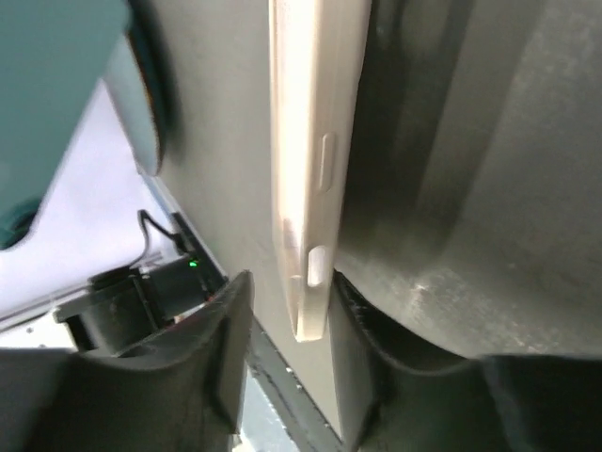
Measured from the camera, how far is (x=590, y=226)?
3.32 inches

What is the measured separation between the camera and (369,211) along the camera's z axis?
0.151 m

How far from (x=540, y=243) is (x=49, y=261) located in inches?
30.72

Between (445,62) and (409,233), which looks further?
(409,233)

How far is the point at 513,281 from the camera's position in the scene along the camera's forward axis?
10.7 centimetres

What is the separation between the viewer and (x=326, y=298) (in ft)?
0.460

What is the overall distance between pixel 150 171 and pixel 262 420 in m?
0.368

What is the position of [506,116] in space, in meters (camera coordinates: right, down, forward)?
(0.051, -0.028, 0.091)

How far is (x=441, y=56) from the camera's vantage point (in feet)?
0.327

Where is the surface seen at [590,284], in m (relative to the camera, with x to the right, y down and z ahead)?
(0.071, 0.014, 0.089)

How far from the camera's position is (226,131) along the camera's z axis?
250 mm

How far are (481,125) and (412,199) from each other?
3.7cm

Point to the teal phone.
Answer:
(56, 94)

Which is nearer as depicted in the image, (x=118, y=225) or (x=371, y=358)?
(x=371, y=358)

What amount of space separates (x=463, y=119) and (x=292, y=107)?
48 millimetres

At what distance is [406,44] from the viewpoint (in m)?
0.107

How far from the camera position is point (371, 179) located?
14.3 centimetres

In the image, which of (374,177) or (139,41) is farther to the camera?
(139,41)
